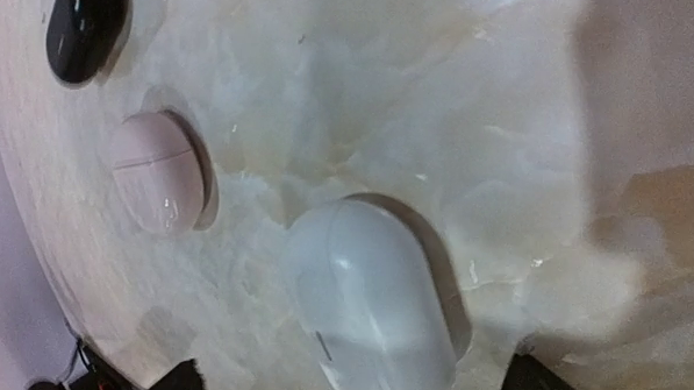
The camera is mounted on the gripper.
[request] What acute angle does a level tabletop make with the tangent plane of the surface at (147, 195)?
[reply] 7°.
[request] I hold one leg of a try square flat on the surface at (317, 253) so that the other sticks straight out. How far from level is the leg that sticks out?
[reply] 69°.
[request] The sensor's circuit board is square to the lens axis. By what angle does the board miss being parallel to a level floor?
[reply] 40°.
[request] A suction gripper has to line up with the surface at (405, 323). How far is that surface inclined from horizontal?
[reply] 43°.
